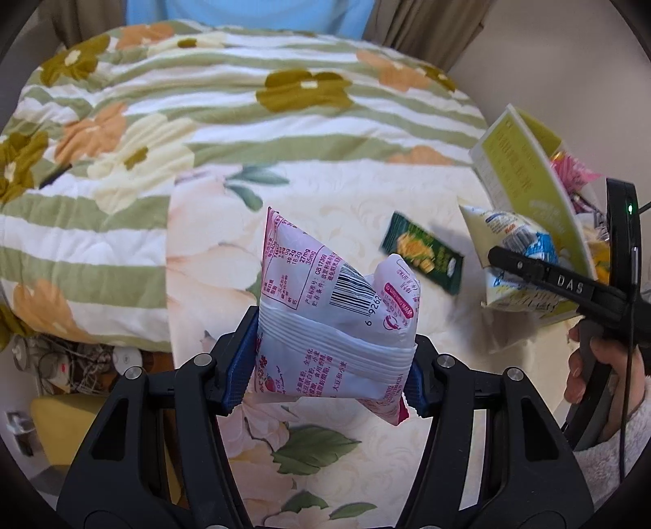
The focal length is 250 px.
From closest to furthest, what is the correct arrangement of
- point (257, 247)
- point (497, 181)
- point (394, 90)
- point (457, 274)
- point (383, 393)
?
point (383, 393) → point (257, 247) → point (457, 274) → point (497, 181) → point (394, 90)

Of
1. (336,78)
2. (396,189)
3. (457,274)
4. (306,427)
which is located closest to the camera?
(306,427)

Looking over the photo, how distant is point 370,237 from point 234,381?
0.19 m

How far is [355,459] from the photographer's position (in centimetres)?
15.2

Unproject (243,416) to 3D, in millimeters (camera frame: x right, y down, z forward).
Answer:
(-61, 124, 149)

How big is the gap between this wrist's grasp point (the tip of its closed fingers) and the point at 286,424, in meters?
0.10

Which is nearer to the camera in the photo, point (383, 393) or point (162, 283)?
point (383, 393)

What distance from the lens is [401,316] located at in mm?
78

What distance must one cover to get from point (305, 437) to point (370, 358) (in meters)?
0.14

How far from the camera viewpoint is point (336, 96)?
582 millimetres

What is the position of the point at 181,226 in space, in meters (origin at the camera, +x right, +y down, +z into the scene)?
(-0.124, -0.020, 0.192)

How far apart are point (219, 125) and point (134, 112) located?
0.27m

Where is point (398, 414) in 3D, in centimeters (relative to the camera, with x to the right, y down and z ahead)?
(3.2, 7.2, 8.9)

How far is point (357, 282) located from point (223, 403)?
59mm

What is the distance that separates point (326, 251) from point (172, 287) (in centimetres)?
14.6

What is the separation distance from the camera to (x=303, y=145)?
0.49 m

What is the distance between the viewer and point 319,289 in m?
0.09

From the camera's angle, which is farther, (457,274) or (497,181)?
(497,181)

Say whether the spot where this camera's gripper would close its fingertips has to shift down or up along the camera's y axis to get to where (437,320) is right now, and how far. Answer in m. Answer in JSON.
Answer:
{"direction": "down", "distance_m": 0.034}

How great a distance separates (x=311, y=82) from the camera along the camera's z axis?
580mm

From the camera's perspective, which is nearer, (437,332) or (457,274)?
(437,332)

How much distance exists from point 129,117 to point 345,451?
76.5 cm

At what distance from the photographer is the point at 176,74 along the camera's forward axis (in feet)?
1.59

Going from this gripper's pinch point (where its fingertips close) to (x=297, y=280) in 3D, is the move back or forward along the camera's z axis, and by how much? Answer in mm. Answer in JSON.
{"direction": "back", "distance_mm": 40}

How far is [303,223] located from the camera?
0.22 metres

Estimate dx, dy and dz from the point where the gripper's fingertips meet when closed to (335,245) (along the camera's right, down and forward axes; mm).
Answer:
(9, -38, 92)

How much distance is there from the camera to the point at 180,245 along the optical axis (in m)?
0.18
